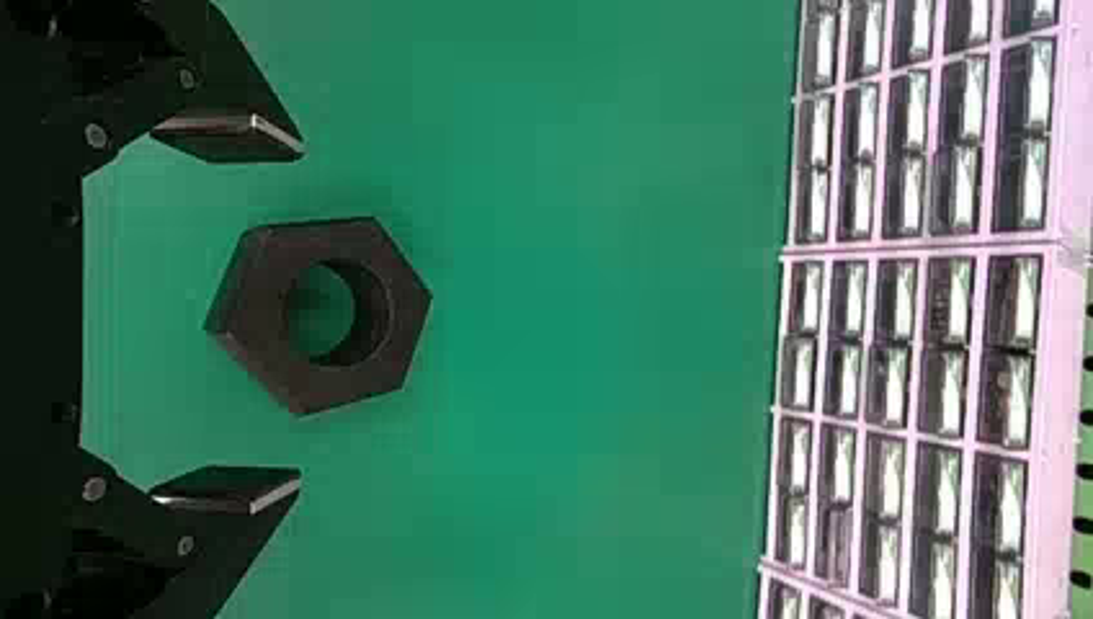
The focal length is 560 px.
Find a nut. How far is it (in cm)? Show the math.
Pixel: (362, 370)
Edges: (249, 233), (401, 384)
Apparent size = √((401 - 249)² + (384 - 233)²) = 214 px
Physical size ≈ 9.6 cm
Depth = focal length × physical size / apparent size = 560 × 9.6 / 214 = 25.1 cm
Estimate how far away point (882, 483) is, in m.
0.502
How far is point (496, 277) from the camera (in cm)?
36.2
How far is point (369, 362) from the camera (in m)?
0.264
